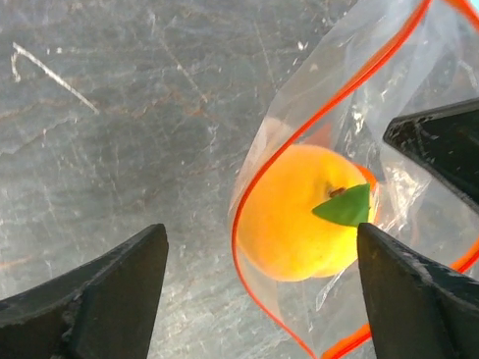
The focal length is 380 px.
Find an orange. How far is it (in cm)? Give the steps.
Position in the image: (292, 244)
Endpoints: (292, 280), (310, 144)
Apparent span = √((310 - 292)² + (280 - 144)²) = 137 px
True span ≈ 7.3 cm
Distance = focal length · true span / apparent span = 380 · 7.3 / 137 = 20.2 cm
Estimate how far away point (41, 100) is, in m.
0.271
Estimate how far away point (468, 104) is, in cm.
16.3
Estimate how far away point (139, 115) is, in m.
0.304
